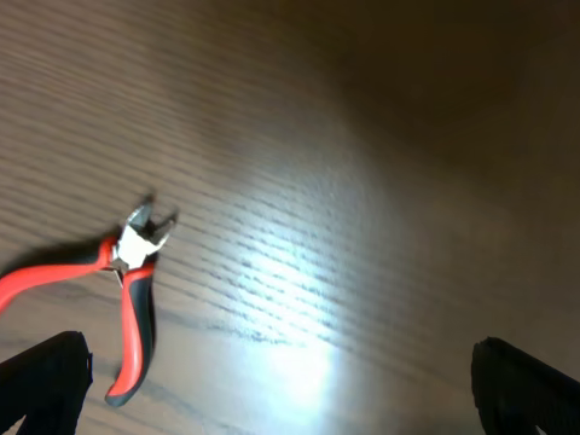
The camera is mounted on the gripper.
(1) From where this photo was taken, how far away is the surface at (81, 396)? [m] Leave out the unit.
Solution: 0.093
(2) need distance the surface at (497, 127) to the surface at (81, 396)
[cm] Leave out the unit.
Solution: 16.6
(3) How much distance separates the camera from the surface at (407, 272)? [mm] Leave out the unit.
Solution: 175
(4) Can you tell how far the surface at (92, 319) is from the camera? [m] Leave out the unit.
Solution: 0.194
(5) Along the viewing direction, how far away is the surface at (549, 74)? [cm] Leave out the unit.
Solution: 14.8
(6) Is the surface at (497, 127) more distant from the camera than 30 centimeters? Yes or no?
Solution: No
